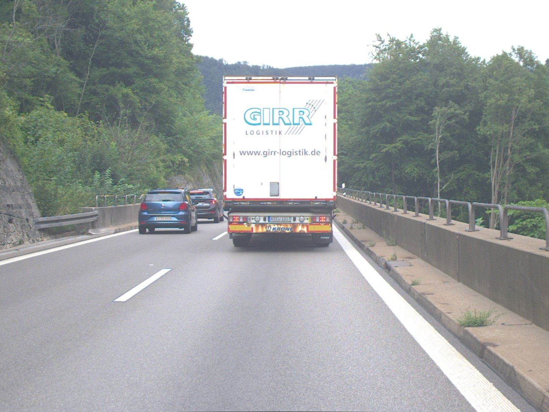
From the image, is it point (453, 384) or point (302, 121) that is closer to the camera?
point (453, 384)

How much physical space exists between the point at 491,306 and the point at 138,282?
6616 mm

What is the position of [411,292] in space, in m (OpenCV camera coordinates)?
(1.98, 1.24, 16.95)

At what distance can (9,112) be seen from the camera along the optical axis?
31.8m

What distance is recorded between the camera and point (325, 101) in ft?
83.3

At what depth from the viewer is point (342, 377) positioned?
9.48 m

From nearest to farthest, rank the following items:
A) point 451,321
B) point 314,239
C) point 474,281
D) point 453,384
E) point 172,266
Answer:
point 453,384, point 451,321, point 474,281, point 172,266, point 314,239

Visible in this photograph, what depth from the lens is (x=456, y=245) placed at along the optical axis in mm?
17926

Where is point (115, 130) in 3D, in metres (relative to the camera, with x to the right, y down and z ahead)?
(-10.61, -5.00, 78.49)

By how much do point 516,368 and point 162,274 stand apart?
1138 cm

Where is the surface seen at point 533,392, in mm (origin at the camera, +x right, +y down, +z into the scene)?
(1898, 1357, 8627)

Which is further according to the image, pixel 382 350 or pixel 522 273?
pixel 522 273

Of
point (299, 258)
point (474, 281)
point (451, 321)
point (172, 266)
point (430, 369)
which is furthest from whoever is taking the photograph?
point (299, 258)

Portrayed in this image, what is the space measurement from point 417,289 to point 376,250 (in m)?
9.19

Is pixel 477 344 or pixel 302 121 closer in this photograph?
pixel 477 344

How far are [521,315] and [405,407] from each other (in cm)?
463

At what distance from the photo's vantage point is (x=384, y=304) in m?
15.3

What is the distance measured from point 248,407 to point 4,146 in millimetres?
23914

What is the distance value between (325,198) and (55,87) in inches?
1995

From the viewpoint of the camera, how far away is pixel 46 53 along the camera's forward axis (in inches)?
2817

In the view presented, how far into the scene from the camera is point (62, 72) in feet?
239

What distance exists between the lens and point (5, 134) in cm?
3105

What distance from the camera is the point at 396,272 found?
20630mm
